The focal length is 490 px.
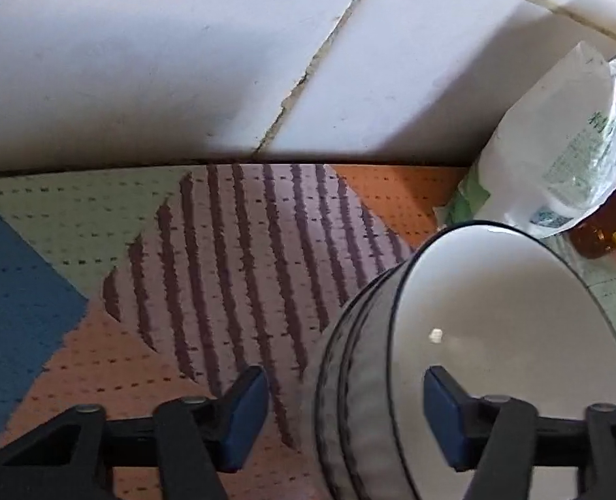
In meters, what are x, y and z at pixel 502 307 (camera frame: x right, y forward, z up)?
(0.071, 0.169, -0.021)

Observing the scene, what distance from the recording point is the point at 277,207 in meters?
0.23

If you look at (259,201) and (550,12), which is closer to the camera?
(550,12)

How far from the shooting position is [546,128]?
0.661ft

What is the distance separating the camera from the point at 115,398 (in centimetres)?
17.3

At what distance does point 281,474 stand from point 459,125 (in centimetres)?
19.9

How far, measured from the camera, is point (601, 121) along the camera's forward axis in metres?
0.18

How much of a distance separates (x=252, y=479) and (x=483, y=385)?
10.0cm

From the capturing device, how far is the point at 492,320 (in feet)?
0.56

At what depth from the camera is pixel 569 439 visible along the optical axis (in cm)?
8.2

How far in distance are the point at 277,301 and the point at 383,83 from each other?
4.22 inches

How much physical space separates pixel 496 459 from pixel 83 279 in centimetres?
16.7

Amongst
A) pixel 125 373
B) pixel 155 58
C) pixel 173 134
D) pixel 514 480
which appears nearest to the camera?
pixel 514 480

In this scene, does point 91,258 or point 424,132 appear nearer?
point 91,258

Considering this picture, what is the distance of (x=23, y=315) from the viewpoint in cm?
16.8

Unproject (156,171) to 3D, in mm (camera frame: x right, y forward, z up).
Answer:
(-67, 205, 35)

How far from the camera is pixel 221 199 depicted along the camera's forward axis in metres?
0.22

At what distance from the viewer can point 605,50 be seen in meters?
0.20

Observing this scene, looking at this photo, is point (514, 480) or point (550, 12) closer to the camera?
point (514, 480)

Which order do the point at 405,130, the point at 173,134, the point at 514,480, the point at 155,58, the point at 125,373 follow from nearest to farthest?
the point at 514,480
the point at 155,58
the point at 125,373
the point at 173,134
the point at 405,130

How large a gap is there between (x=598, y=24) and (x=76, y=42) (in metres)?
0.21

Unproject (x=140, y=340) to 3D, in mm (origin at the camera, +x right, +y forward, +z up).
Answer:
(-68, 185, -36)

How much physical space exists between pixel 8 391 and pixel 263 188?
0.14 m
